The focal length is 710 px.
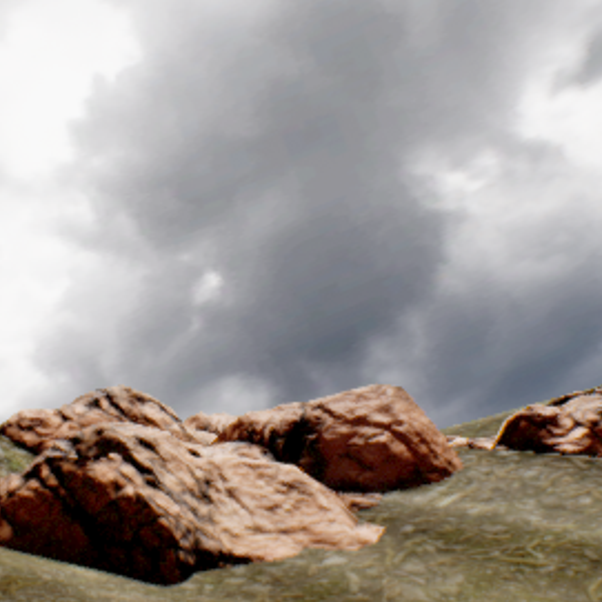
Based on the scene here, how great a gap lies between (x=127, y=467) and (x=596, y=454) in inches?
1023

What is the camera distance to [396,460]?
121ft

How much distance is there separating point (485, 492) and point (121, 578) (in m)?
16.5

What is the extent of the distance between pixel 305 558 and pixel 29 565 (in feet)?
33.5

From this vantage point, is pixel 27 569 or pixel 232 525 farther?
pixel 232 525

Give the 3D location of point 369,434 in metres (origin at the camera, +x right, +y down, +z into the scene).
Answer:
(3.03, 6.71, 38.06)

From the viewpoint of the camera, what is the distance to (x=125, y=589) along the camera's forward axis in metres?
24.3

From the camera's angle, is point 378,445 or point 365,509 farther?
point 378,445

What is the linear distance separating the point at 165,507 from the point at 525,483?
52.3 feet

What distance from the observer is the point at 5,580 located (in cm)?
2263

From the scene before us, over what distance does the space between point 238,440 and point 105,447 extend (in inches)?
328

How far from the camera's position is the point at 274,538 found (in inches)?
1174

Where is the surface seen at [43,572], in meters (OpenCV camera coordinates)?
(-9.01, 9.33, 23.99)

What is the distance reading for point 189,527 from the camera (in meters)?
28.6

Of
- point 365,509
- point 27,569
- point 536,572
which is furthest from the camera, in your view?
point 365,509

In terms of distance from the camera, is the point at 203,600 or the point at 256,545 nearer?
the point at 203,600

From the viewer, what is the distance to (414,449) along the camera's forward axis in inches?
1465

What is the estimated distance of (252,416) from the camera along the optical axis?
129ft

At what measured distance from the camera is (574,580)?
24.9m

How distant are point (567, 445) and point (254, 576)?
75.3ft

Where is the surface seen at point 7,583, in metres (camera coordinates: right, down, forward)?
(-9.65, 9.18, 22.49)

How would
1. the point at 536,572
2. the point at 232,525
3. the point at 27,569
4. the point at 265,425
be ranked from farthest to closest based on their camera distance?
the point at 265,425
the point at 232,525
the point at 536,572
the point at 27,569

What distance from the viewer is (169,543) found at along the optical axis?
27.5 m
